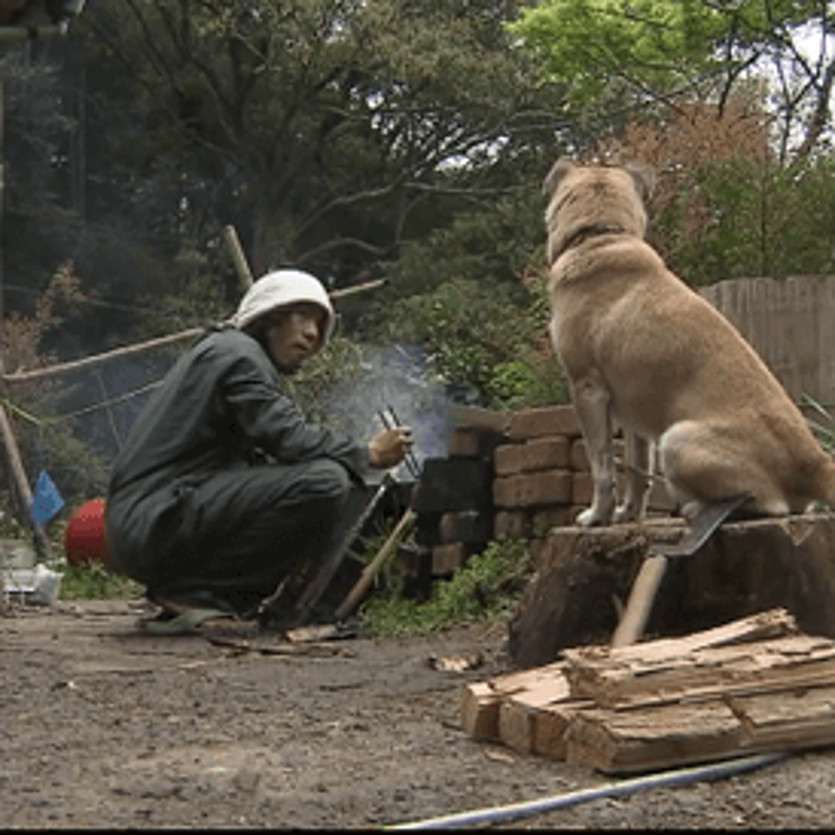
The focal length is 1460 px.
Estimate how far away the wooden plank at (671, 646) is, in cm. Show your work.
Endpoints: (571, 662), (795, 619)
Physical size: about 36.9 cm
Size in the image = sqrt((795 - 571)^2 + (662 - 619)^2) = 228 px
Depth = focal length * physical size / size in the image = 1460 * 36.9 / 228 = 236.3 cm
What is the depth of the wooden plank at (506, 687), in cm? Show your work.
Endpoints: (458, 719), (569, 692)
Physical size: about 18.3 cm
Size in the image = sqrt((569 - 458)^2 + (719 - 692)^2) = 114 px
Depth = focal length * physical size / size in the image = 1460 * 18.3 / 114 = 234.4 cm
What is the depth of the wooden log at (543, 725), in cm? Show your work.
Endpoints: (509, 708), (586, 707)
Physical size: about 11.5 cm
Size in the image = sqrt((586 - 509)^2 + (708 - 707)^2) = 77 px
Depth = focal length * physical size / size in the image = 1460 * 11.5 / 77 = 218.1 cm
